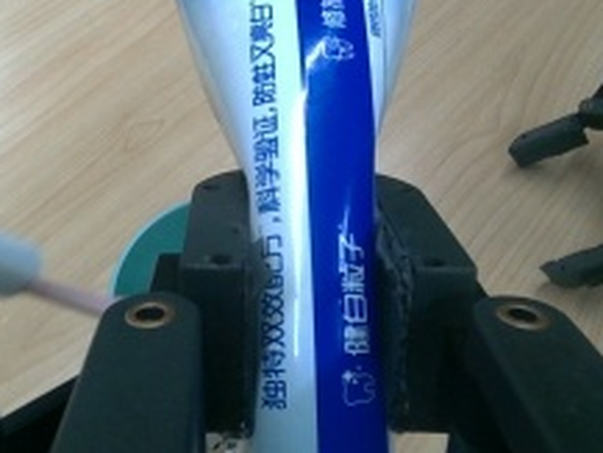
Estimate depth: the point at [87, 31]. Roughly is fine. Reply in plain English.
The camera depth at the point at [87, 31] is 395 mm.
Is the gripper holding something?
Yes, it is.
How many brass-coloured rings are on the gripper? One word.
Two
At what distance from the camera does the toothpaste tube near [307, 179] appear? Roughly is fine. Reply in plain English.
From where the picture was taken, the toothpaste tube near [307, 179] is about 95 mm away.
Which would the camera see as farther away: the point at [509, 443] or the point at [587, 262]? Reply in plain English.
Of the point at [509, 443] and the point at [587, 262], the more distant from the viewpoint is the point at [587, 262].
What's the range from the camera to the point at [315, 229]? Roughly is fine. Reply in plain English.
Looking through the camera, the point at [315, 229] is about 94 mm away.
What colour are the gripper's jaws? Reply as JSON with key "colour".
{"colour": "black"}
